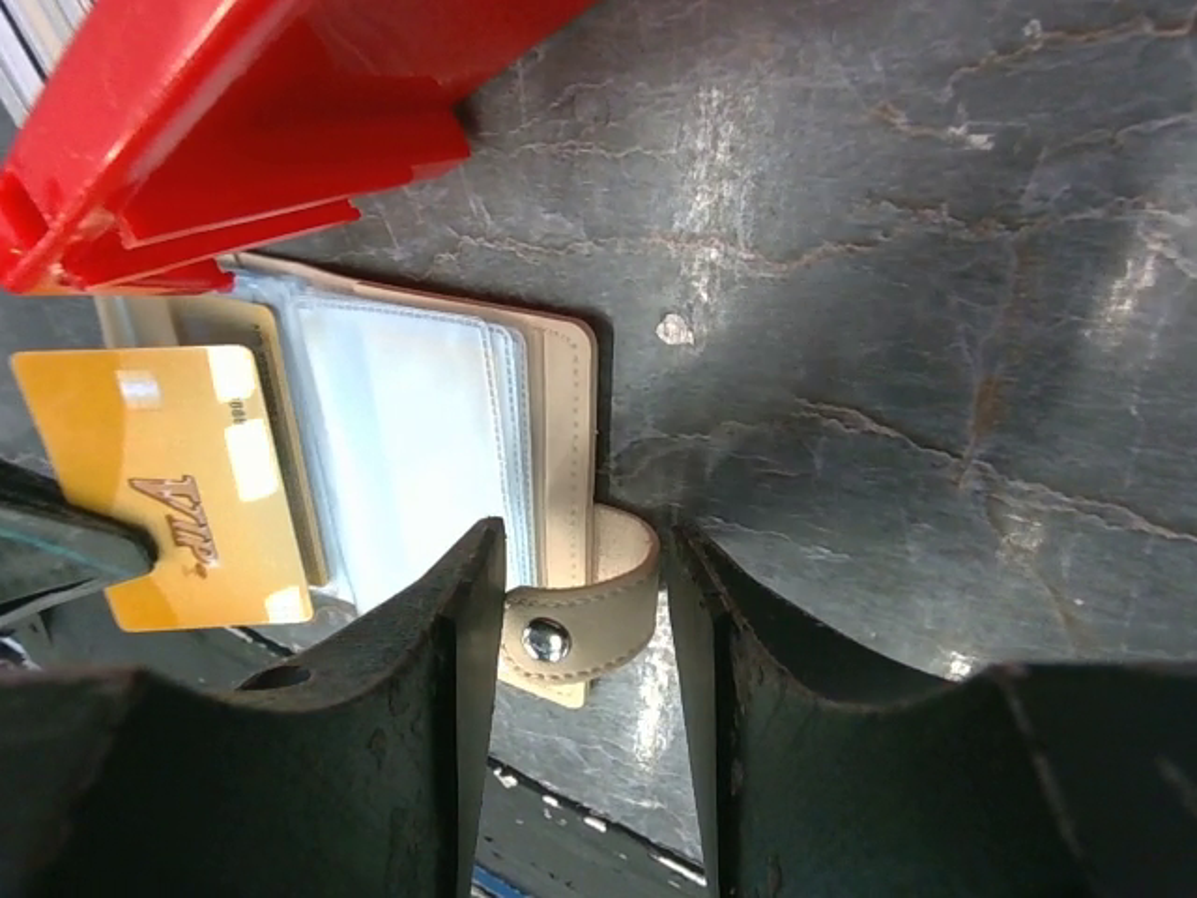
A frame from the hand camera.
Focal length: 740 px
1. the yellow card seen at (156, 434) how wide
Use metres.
0.053m.
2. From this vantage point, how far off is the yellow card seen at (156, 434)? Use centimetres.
17.9cm.
